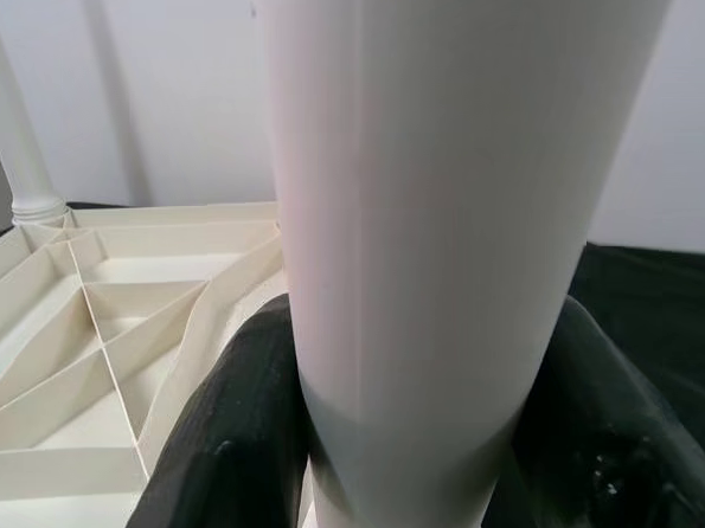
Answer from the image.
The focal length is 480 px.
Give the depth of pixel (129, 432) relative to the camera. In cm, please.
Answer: The estimated depth of pixel (129, 432) from the camera is 26.8 centimetres.
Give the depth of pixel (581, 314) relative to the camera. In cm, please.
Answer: The estimated depth of pixel (581, 314) from the camera is 6.9 centimetres.
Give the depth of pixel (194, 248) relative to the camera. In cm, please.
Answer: The estimated depth of pixel (194, 248) from the camera is 45.4 centimetres.
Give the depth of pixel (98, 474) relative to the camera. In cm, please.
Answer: The estimated depth of pixel (98, 474) from the camera is 23.9 centimetres.
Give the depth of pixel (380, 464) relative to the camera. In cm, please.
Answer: The estimated depth of pixel (380, 464) from the camera is 6.3 centimetres.
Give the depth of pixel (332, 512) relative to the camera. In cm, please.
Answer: The estimated depth of pixel (332, 512) from the camera is 7.5 centimetres.
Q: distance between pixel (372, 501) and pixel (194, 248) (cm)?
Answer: Going straight from pixel (372, 501) to pixel (194, 248) covers 41.8 centimetres.
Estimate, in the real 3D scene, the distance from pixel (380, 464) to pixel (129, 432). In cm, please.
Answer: Taking depth into account, pixel (380, 464) and pixel (129, 432) are 25.2 centimetres apart.
